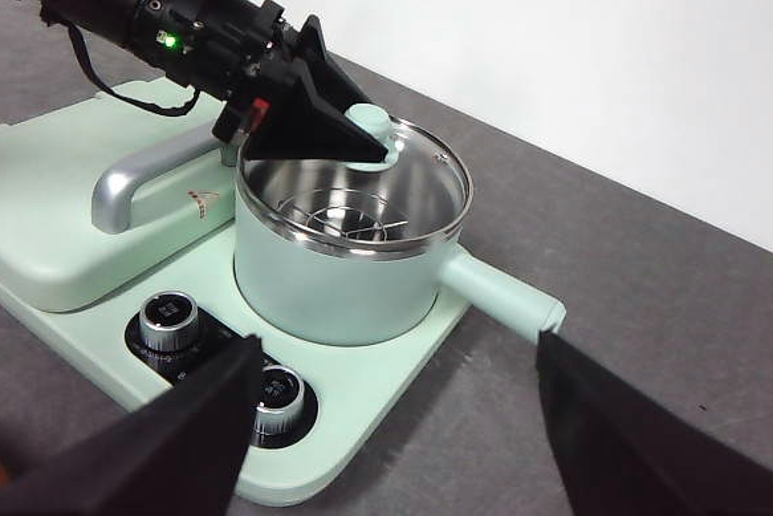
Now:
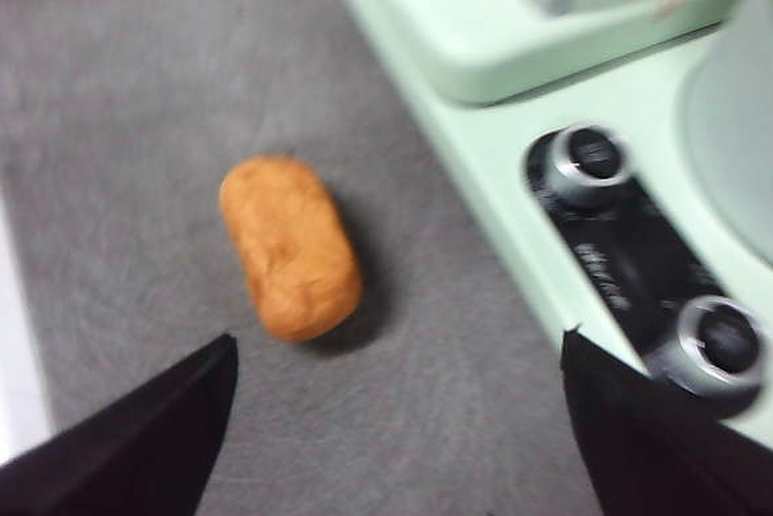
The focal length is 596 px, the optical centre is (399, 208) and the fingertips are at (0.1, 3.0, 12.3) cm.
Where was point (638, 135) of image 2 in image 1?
[207, 292]
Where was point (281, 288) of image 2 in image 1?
out of view
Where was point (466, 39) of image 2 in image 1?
[55, 260]
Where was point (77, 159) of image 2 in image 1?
out of view
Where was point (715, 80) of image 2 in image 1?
[242, 246]
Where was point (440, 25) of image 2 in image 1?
[34, 257]
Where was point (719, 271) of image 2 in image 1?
[277, 352]
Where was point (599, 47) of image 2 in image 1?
[164, 242]
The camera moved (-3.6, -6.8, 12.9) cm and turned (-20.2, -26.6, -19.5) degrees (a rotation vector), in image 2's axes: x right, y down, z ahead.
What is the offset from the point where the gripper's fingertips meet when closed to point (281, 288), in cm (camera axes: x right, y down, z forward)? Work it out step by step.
In image 1: out of view, so can't triangulate
Depth by eye ≈ 24.6 cm
Right of the camera = (x - centre x) × depth / focal length = (281 - 399) × 24.6 / 596 = -4.9 cm
Down from the camera = (y - centre y) × depth / focal length = (288 - 208) × 24.6 / 596 = 3.3 cm
Offset = (right, down, depth) - fingertips = (-4.9, 3.3, 24.6) - (0.1, 3.0, 12.3) = (-5.0, 0.3, 12.3) cm
Between the fingers? no
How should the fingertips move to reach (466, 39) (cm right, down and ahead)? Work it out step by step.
In image 1: (55, 260)
Lens distortion: small
With the camera's turn undone = (55, 260) rotated by (20.2, 26.6, 19.5) degrees = (389, -12)
Shift in x = 389 - 466 = -77 px
Pixels from centre = 389 - 399 = -10 px
Depth = (focal length × move right - pixels from centre × move ahead) / shift = (596 × (-3.6) - (-10) × 12.9) / (-77) = (-2145.6 - (-129)) / (-77) = -2016.6 / (-77) = 26.2 cm
Right of the camera = (x - centre x) × depth / focal length = (466 - 399) × 26.2 / 596 = 2.9 cm
Down from the camera = (y - centre y) × depth / focal length = (39 - 208) × 26.2 / 596 = -7.4 cm
Offset = (right, down, depth) - fingertips = (2.9, -7.4, 26.2) - (0.1, 3.0, 12.3) = (2.8, -10.4, 13.9) cm
Between the fingers? no
